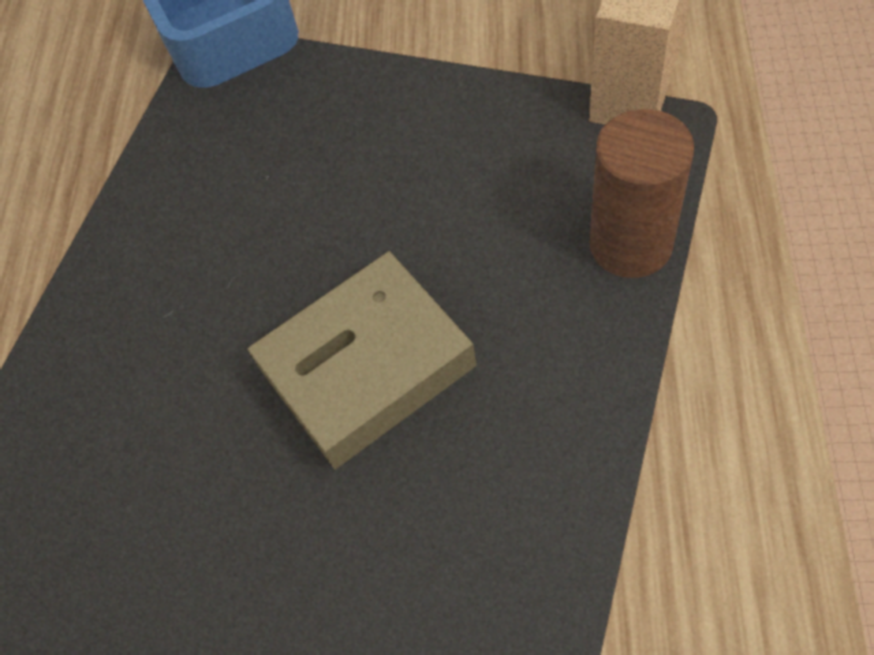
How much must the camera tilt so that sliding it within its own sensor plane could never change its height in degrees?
29

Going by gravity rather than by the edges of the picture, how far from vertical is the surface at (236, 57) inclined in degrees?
0

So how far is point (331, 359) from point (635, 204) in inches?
7

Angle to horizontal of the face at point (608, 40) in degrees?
90

